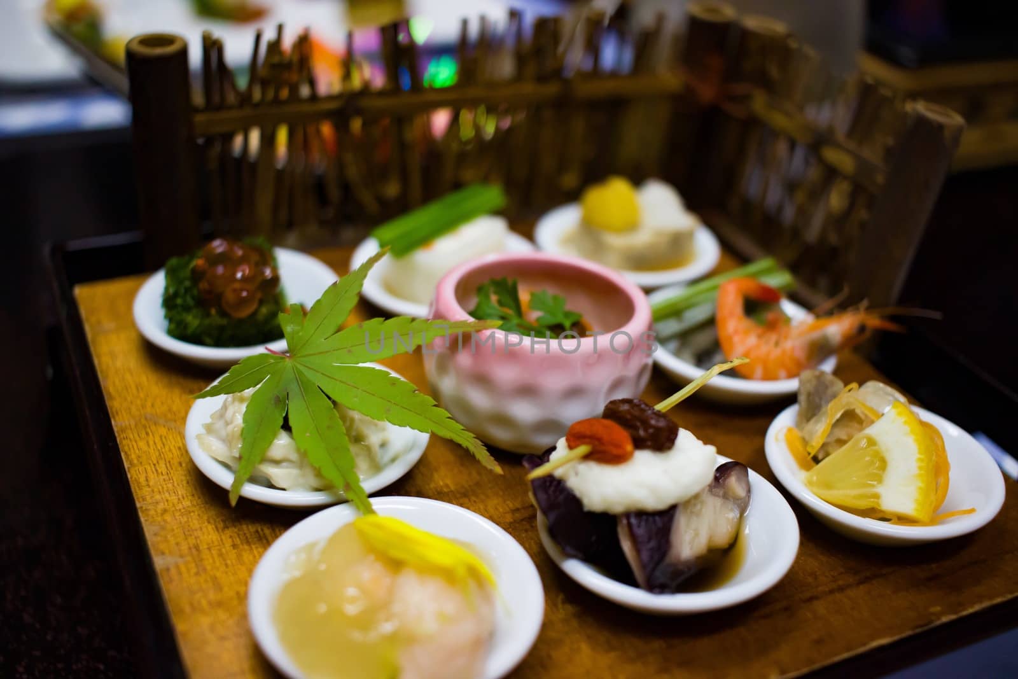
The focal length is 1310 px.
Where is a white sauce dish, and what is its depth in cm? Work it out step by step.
Pixel: (292, 496)
Opposite edges: (191, 455), (412, 468)
Apparent size = √((412 − 191)² + (468 − 455)²) = 221 px
Physical size ≈ 7.1 cm
Distance = focal length × physical size ÷ apparent size = 1310 × 7.1 ÷ 221 = 42.1 cm
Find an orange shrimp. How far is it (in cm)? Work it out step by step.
Pixel: (784, 337)
Opposite edges: (717, 325), (900, 329)
Apparent size = √((900 − 717)² + (329 − 325)²) = 183 px
Physical size ≈ 7.0 cm
Distance = focal length × physical size ÷ apparent size = 1310 × 7.0 ÷ 183 = 50.1 cm
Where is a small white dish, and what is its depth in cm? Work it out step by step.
Pixel: (746, 583)
Opposite edges: (583, 585), (798, 539)
Apparent size = √((798 − 583)² + (585 − 539)²) = 220 px
Physical size ≈ 6.6 cm
Distance = focal length × physical size ÷ apparent size = 1310 × 6.6 ÷ 220 = 39.3 cm
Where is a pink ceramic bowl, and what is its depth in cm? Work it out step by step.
Pixel: (539, 371)
Opposite edges: (432, 385), (649, 315)
Apparent size = √((649 − 432)² + (385 − 315)²) = 228 px
Physical size ≈ 7.7 cm
Distance = focal length × physical size ÷ apparent size = 1310 × 7.7 ÷ 228 = 44.2 cm
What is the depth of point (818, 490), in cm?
42.8
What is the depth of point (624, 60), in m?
0.61
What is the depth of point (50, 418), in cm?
53.9
